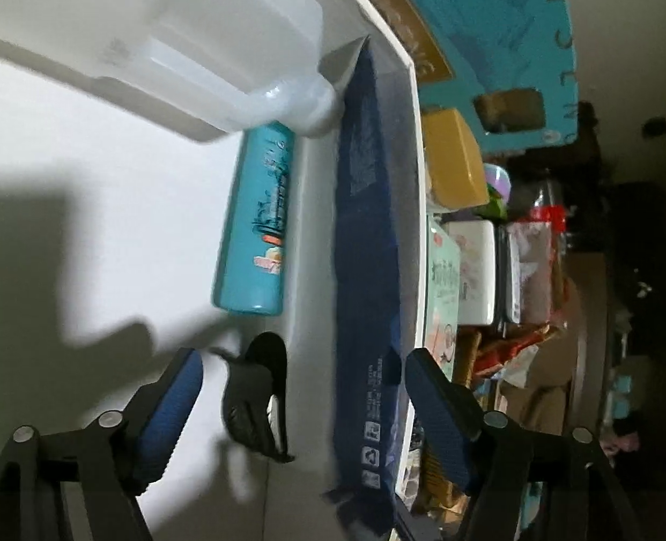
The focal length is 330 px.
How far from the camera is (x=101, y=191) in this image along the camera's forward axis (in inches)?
4.99

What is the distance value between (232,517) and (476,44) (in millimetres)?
381

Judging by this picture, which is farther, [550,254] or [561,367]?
[561,367]

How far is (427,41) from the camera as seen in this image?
0.192 metres

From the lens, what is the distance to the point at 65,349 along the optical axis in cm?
10.9

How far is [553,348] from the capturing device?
4.842 ft

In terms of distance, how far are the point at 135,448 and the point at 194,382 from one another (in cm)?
4.3

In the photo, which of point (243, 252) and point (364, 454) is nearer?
point (364, 454)

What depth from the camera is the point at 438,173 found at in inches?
8.38

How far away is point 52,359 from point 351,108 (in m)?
0.213

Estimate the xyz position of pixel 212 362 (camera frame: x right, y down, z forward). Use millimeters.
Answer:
(-69, 54, 178)

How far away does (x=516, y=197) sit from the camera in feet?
2.032

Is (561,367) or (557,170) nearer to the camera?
(561,367)

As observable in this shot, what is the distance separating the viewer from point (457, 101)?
0.843 feet

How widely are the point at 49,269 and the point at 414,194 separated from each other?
0.197 m

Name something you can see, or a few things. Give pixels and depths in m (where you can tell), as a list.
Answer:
- clear plastic container (176,32)
- white tray (37,135): 0.095 m
- black hair clip (259,398): 0.180 m
- teal bottle (259,222): 0.182 m

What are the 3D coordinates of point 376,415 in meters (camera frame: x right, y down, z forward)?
(0.019, 0.061, 0.129)

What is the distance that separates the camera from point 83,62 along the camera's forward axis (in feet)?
0.305
